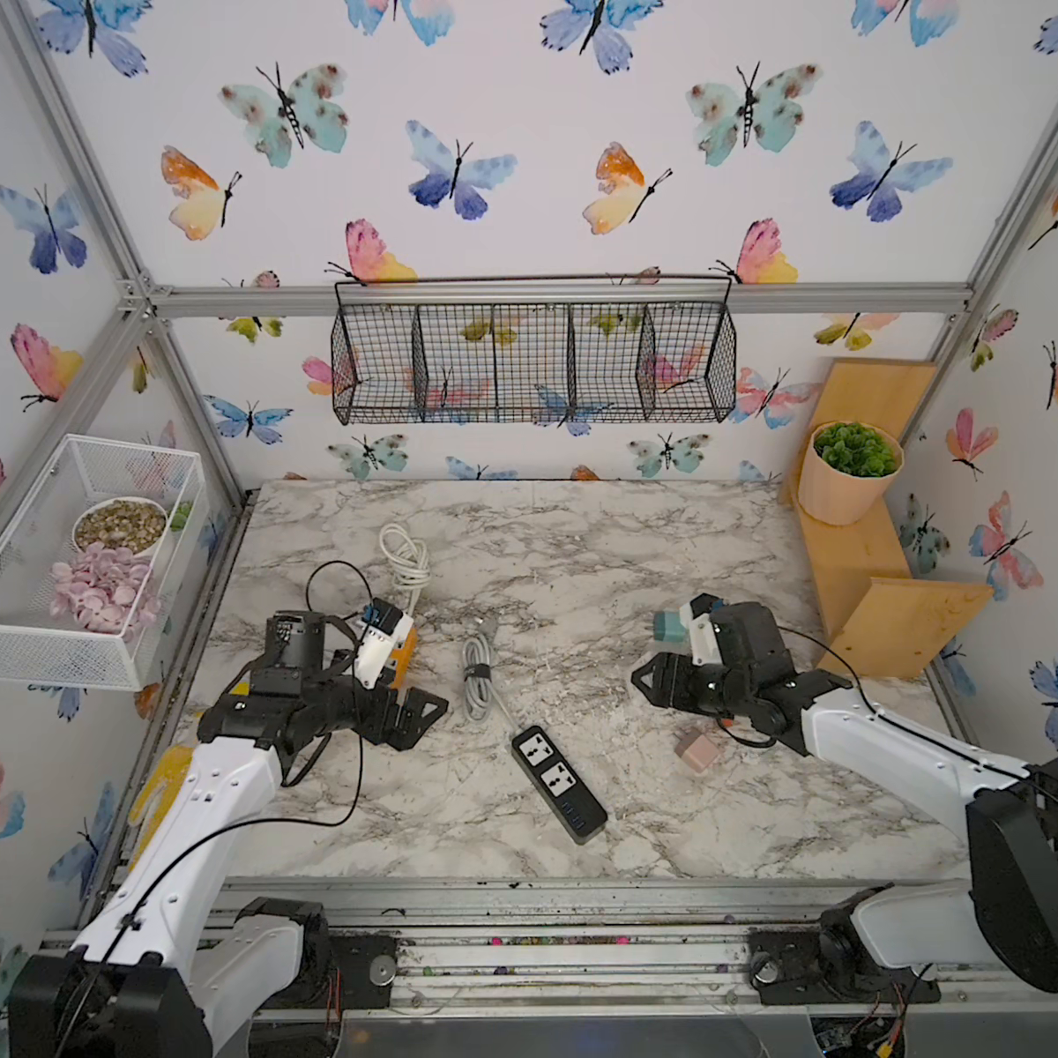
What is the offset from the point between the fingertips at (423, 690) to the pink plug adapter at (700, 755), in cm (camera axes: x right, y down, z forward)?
36.1, 10.4, 8.9
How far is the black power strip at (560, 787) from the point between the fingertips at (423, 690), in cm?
22.3
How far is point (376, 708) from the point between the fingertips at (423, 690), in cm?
10.6
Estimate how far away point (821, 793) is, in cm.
88.4
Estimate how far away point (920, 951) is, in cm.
57.7
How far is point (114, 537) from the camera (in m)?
0.706
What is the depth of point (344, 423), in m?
0.956
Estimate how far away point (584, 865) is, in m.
0.830
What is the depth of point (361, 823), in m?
0.862
